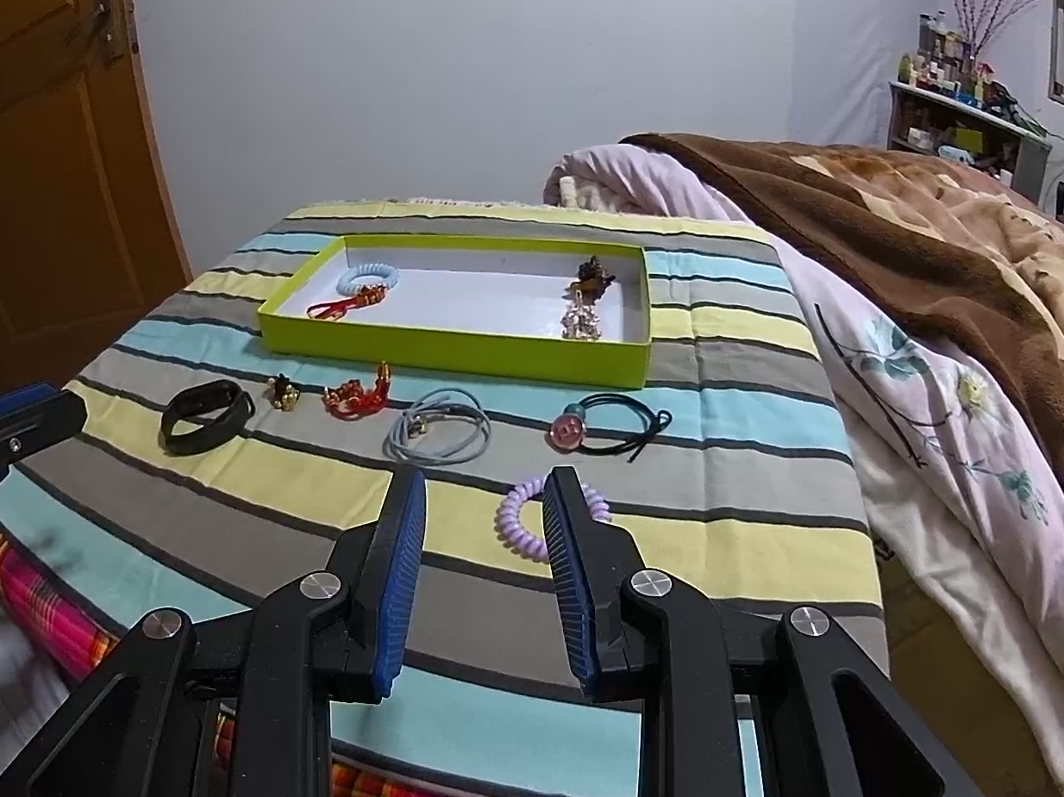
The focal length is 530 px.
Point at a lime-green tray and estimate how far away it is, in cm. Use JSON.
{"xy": [371, 334], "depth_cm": 34.9}
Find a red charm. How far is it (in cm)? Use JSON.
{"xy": [347, 400], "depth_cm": 33.5}
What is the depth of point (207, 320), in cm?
43.4
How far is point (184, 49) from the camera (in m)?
1.093
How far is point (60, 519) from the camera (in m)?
0.243
